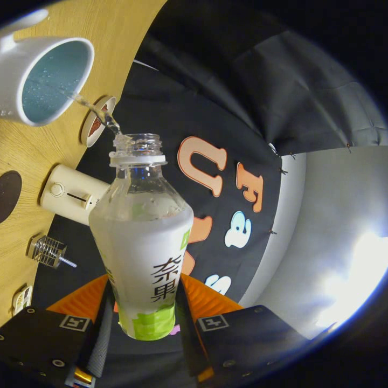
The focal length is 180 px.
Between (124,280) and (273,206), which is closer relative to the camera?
(124,280)

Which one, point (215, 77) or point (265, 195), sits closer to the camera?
point (215, 77)

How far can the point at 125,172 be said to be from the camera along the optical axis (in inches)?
3.42

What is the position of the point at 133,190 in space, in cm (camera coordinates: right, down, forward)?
(-3.0, -0.2, 8.6)

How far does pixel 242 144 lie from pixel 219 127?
0.218m

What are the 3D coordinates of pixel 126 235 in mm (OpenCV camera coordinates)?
(-29, 21, 72)

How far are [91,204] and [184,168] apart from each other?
54.5cm

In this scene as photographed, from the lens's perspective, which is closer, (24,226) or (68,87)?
(68,87)

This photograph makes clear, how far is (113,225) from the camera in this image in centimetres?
7.3

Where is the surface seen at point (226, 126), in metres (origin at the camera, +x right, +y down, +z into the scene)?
(0.234, -0.491, 1.057)

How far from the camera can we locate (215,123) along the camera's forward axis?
3.280 ft

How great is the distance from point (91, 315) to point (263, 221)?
1.323 meters

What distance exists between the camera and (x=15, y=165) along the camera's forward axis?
157mm

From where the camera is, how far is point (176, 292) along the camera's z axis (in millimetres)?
111

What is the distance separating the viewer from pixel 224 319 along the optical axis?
0.068m

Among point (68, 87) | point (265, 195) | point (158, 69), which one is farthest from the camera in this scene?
point (265, 195)

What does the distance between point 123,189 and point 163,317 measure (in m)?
0.120

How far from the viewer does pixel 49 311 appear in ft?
0.152

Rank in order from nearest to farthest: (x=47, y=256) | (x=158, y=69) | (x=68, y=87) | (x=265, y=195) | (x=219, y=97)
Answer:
(x=68, y=87) → (x=47, y=256) → (x=158, y=69) → (x=219, y=97) → (x=265, y=195)

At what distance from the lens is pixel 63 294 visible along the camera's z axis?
446 mm

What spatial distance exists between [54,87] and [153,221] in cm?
13.5

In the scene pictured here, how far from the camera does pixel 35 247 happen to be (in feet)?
0.914

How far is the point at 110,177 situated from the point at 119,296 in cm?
61.2
